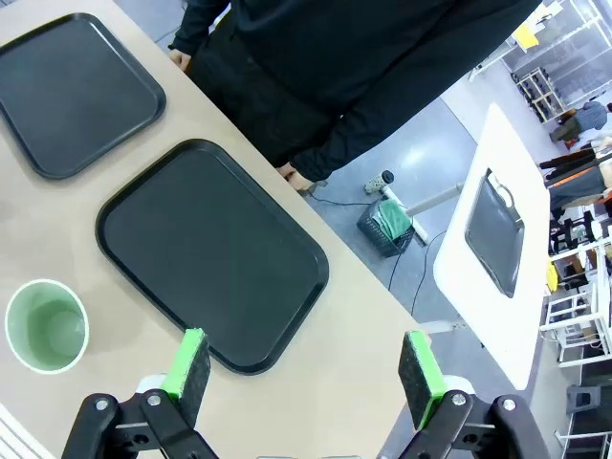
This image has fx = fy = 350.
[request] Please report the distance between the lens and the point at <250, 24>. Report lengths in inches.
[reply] 20.1 inches
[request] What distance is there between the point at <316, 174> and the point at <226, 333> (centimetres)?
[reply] 36.8 centimetres
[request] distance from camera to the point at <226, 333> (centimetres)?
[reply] 48.5 centimetres
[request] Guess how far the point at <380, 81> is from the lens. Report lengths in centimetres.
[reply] 52.3 centimetres
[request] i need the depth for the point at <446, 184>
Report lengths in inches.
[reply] 99.4 inches
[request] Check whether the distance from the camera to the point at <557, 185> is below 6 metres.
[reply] Yes
